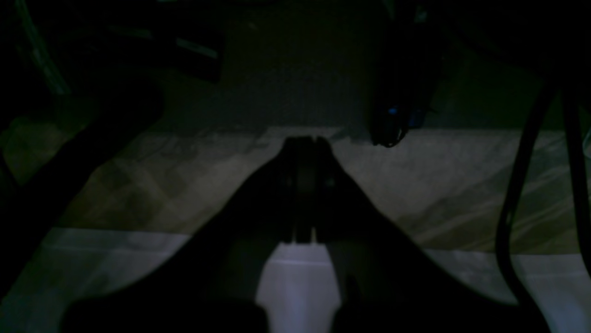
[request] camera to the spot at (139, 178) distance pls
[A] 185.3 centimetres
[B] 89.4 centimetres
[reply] [B]
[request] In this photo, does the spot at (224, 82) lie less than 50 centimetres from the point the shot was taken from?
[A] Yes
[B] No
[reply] [B]
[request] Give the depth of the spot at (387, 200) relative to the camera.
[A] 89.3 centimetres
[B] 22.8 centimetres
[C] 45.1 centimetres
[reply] [A]
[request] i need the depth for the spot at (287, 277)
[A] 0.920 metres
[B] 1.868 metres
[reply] [A]
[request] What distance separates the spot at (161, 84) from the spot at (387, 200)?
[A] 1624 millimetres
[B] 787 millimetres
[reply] [B]
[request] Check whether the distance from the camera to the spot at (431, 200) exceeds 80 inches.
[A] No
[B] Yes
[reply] [A]
